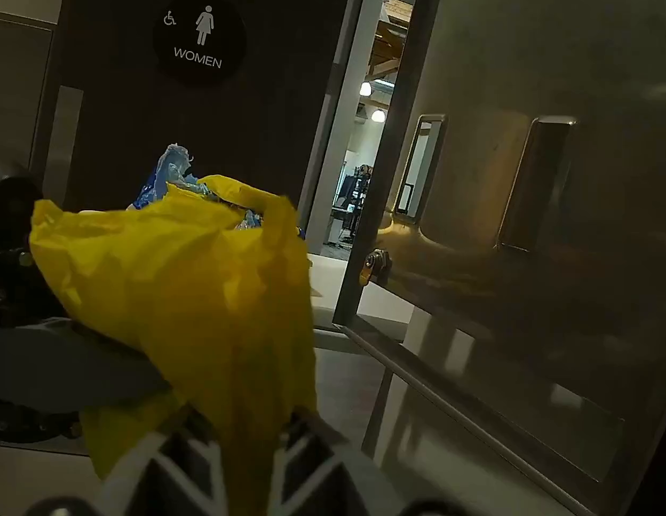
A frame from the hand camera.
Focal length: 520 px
1. is pixel (469,414) further away than 0.2 m from cam
(1) Yes
(2) No
1
2. how far away is pixel (469,414) from pixel (219,144)
(1) 2.618 m
(2) 0.868 m
(3) 1.508 m
3
3. Who's farther from the camera here, pixel (655,353) or pixel (514,333)?
(1) pixel (655,353)
(2) pixel (514,333)
2
4. Could you check which is nearer to the camera, pixel (577,509) or pixel (57,313)?
(1) pixel (577,509)
(2) pixel (57,313)
2
5. Check which of pixel (219,144) and pixel (525,188) is farther from the camera.
(1) pixel (219,144)
(2) pixel (525,188)
1
6. Determine the distance from pixel (514,333) to pixel (577,509).
(1) 0.435 m
(2) 0.109 m
(3) 0.218 m
2
